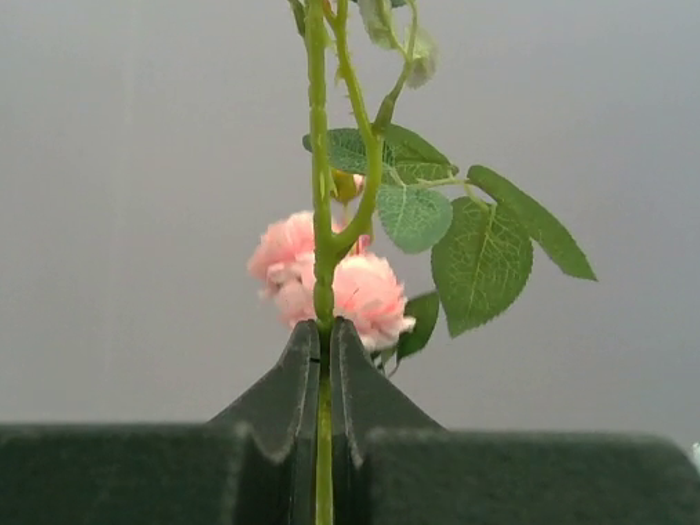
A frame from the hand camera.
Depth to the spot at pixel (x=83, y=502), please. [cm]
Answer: 3.1
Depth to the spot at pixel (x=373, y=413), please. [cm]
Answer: 8.3
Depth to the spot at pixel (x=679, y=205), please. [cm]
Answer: 54.5
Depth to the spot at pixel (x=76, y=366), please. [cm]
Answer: 69.1
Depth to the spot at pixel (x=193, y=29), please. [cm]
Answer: 61.2
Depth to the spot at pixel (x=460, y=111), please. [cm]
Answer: 57.3
